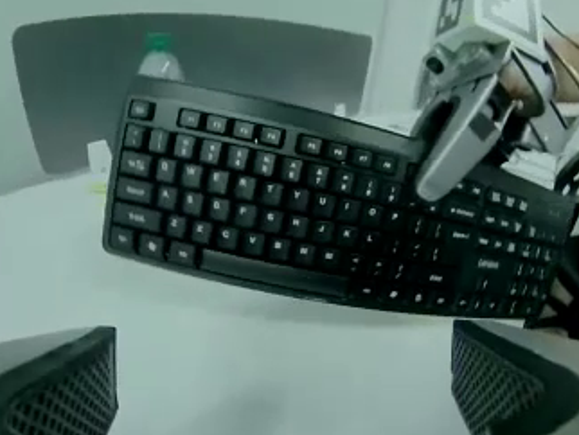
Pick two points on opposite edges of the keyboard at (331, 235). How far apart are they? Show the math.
True size ≈ 13.3 cm
Opposite edges: (318, 298), (356, 123)
Size in pixels = √((356 − 318)² + (298 − 123)²) = 179 px
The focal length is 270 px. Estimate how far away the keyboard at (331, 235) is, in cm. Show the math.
Distance = focal length × true size ÷ size in pixels = 270 × 13.3 ÷ 179 = 20.1 cm
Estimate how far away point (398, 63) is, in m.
1.08
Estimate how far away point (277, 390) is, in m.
0.18
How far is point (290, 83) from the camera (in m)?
0.60
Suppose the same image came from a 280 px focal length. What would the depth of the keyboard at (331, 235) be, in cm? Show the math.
Distance = focal length × true size ÷ size in pixels = 280 × 13.3 ÷ 179 = 20.8 cm
